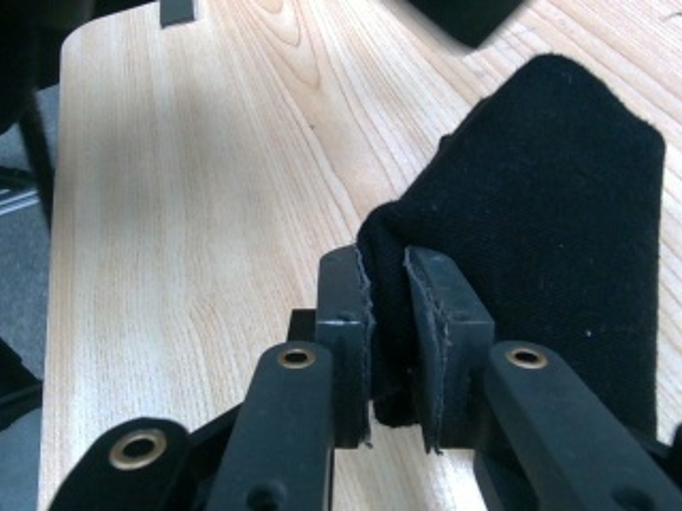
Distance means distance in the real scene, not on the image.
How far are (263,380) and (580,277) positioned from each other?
0.217 ft

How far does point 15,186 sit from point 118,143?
107.4 cm

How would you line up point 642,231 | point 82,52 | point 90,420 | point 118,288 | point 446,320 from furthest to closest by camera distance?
point 82,52 > point 118,288 > point 90,420 > point 642,231 > point 446,320

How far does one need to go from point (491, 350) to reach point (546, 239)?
0.034 meters

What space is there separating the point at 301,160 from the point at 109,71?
0.469ft

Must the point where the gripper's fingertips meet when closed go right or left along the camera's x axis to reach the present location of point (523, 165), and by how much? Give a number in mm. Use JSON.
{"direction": "right", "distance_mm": 27}

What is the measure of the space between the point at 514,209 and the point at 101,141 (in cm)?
20.2

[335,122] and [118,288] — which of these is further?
[335,122]

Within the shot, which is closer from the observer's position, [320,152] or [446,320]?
[446,320]

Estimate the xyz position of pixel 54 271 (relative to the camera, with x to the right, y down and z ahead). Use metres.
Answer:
(-0.110, 0.006, 0.177)

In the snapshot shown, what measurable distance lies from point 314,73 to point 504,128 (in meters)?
0.159

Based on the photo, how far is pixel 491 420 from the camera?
0.226 ft

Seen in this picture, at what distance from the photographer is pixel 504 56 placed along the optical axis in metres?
0.216

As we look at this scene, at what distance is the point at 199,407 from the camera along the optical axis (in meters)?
0.139

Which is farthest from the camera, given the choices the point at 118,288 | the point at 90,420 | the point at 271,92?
the point at 271,92

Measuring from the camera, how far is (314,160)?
19.3 centimetres

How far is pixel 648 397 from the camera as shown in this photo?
0.299ft

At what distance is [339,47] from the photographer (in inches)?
9.40

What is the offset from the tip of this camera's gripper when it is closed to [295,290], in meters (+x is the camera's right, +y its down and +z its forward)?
(-0.025, 0.006, 0.045)

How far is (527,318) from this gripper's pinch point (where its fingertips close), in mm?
35

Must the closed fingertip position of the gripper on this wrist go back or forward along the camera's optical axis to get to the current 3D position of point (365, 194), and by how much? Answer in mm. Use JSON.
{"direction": "forward", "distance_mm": 66}

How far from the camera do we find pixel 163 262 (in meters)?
0.173

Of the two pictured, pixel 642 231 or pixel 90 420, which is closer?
pixel 642 231

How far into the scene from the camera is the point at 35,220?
1.068m

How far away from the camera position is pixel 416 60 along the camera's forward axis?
0.224m

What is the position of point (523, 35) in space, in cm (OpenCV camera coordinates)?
(8.9, -10.7, 22.4)

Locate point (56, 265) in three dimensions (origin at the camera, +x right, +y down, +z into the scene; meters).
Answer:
(-0.110, 0.004, 0.179)
